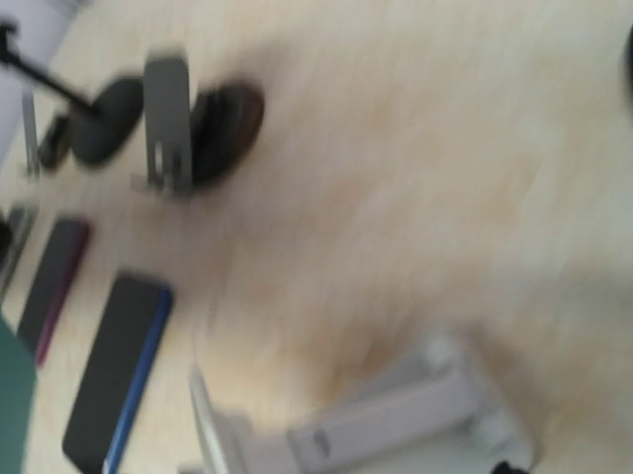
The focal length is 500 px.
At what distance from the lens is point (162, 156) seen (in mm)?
347

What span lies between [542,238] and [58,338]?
1.250 ft

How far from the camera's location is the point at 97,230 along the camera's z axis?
423 mm

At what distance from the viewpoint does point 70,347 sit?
381 mm

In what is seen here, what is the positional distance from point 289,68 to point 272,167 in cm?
8.0

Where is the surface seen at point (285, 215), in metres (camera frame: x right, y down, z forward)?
(-0.015, -0.012, 0.287)

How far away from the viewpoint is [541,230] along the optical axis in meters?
0.194

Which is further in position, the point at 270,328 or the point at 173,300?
the point at 173,300

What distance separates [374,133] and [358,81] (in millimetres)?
45

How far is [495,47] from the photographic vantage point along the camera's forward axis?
242mm

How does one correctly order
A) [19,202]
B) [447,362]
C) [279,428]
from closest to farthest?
[447,362] < [279,428] < [19,202]

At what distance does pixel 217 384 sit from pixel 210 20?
1.119ft

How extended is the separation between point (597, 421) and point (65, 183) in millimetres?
527

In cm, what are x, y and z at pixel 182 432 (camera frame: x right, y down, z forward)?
(-7.3, 11.1, 27.1)

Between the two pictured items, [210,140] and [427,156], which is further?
[210,140]

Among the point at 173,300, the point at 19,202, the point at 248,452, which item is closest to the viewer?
the point at 248,452

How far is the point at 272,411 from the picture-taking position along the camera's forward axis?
240 millimetres

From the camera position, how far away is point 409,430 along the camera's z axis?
0.152m

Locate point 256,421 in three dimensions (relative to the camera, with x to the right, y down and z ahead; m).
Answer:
(-0.027, 0.092, 0.244)

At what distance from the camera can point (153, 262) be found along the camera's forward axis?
350 mm

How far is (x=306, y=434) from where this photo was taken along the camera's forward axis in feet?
0.494

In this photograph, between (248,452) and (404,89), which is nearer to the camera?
(248,452)

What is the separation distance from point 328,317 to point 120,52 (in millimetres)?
482
